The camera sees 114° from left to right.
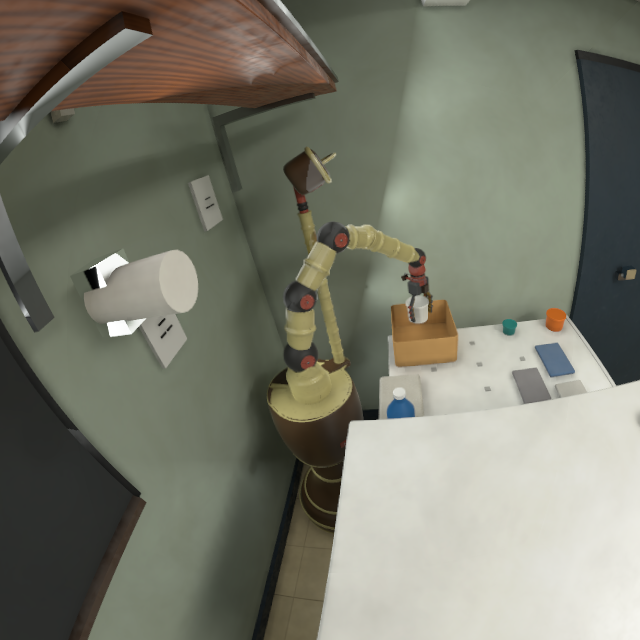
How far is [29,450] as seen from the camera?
0.426m

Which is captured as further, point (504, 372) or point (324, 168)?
point (504, 372)

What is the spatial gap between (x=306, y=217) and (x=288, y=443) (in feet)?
2.913

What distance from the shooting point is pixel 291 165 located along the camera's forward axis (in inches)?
35.55

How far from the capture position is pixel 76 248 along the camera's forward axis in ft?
2.131

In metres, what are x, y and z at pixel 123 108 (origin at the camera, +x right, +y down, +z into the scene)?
(-0.649, -0.699, 0.765)

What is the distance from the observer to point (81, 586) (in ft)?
1.358

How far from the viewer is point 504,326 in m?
1.447

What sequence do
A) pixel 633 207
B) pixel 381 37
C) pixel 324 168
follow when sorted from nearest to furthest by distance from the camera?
pixel 324 168, pixel 381 37, pixel 633 207

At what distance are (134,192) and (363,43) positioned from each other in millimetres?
1134

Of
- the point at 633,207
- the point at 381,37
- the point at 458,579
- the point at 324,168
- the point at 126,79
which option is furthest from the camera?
the point at 633,207

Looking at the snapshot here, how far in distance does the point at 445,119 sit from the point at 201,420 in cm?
162.8

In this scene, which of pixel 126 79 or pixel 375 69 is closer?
pixel 126 79

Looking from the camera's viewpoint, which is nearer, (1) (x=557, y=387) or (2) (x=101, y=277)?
(2) (x=101, y=277)

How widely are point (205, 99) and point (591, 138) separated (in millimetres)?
1684

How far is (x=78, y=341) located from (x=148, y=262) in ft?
1.251

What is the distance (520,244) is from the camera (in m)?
1.428

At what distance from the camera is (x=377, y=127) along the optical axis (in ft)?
4.121

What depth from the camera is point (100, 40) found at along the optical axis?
0.151m

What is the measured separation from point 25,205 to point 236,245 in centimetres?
109.7

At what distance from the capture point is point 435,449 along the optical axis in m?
0.761

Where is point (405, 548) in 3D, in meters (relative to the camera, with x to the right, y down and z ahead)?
(0.185, 0.495, 0.560)

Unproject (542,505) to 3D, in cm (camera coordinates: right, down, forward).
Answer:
(51.2, 42.7, 53.2)
